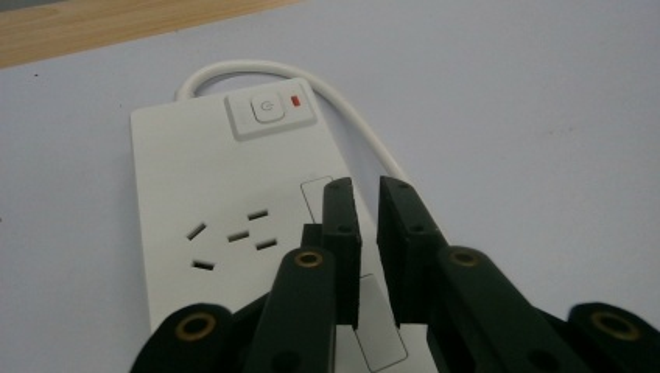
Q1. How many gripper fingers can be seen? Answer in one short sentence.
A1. Two gripper fingers can be seen.

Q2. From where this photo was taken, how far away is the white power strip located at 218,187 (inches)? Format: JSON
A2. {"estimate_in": 5.4}

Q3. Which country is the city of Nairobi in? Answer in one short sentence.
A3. Nairobi is in Kenya.

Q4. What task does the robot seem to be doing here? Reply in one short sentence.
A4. The gripper seems to be reaching toward a white power strip, perhaps to press its switch or handle it.

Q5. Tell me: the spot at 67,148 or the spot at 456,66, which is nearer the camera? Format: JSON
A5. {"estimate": "spot at 67,148"}

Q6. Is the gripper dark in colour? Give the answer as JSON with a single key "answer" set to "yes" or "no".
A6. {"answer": "yes"}

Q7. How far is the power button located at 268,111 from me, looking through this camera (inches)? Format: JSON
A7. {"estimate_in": 6.2}

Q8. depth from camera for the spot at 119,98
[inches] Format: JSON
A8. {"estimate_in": 7.5}

